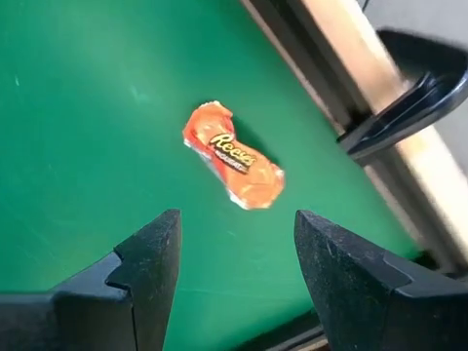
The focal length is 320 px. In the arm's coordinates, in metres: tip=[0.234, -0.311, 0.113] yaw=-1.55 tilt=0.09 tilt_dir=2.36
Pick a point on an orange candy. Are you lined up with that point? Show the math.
Orange candy: pixel (233, 170)
Spot straight below the gripper: (242, 143)
Offset right in the image ≈ -0.005 m
Offset up in the image ≈ -0.016 m
Image right, in the arm's axes = (cos(yaw), sin(yaw)) = (cos(-1.55), sin(-1.55)) = (0.021, -1.000)
Image up, in the arm's axes = (-sin(yaw), cos(yaw)) = (1.000, 0.021)
Move = offset right * image right + offset up * image up = -0.005 * (0.021, -1.000) + (-0.016) * (1.000, 0.021) = (-0.016, 0.005) m
Target = tip + move = (0.234, -0.311) + (-0.016, 0.005) = (0.218, -0.306) m
Distance to move = sqrt((-0.016)^2 + 0.005^2) = 0.017 m
Lined up (within 0.02 m)? 0.017 < 0.02, so yes
